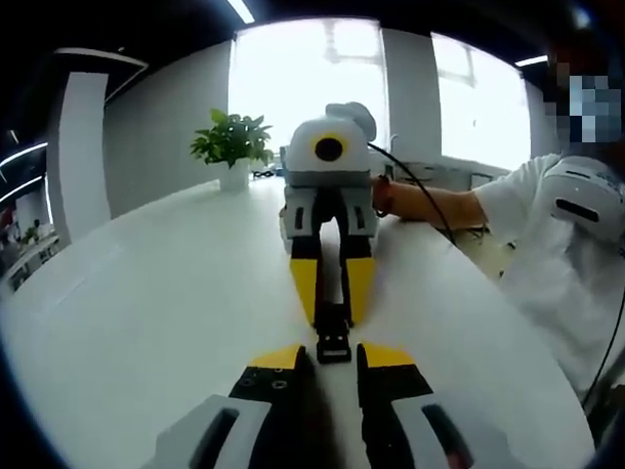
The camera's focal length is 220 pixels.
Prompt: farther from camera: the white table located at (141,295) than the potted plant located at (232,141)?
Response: no

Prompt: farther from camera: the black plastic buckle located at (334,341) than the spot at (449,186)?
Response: no

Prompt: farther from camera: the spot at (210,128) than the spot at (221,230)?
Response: yes

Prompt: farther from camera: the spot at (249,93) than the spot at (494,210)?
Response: yes

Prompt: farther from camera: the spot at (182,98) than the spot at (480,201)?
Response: yes

